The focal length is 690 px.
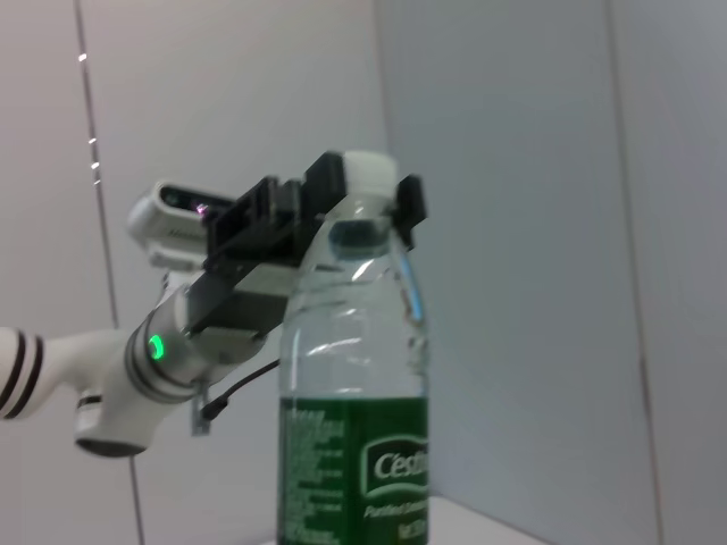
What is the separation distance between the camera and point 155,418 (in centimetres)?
45.2

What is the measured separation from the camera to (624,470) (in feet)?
2.025

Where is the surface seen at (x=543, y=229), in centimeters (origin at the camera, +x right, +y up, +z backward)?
(16.9, 4.4, -67.8)

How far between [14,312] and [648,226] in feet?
2.079

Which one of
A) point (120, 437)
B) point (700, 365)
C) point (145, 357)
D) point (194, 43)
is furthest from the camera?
point (194, 43)

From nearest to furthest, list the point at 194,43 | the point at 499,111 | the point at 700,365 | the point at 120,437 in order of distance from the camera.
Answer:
the point at 120,437
the point at 700,365
the point at 499,111
the point at 194,43

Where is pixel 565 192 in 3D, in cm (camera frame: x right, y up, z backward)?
(18.2, 7.7, -64.7)

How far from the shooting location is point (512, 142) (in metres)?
0.708

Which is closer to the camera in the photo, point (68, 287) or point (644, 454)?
point (644, 454)

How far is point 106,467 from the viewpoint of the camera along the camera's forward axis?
2.541 feet

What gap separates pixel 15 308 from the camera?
2.423 ft

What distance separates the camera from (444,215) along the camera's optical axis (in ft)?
2.725

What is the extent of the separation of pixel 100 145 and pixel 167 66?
0.415 ft

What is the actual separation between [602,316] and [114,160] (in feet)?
1.817

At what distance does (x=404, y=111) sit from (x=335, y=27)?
15.4 centimetres

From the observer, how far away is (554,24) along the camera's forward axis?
2.102 feet

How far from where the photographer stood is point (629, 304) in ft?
1.941

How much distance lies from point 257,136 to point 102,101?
0.595 ft

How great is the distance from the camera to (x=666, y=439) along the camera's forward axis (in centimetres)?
57.2

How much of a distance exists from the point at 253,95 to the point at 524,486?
56.5cm

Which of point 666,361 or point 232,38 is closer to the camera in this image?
point 666,361

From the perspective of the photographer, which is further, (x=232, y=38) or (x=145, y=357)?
(x=232, y=38)

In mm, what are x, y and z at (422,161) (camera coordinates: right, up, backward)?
(64, 142, -866)
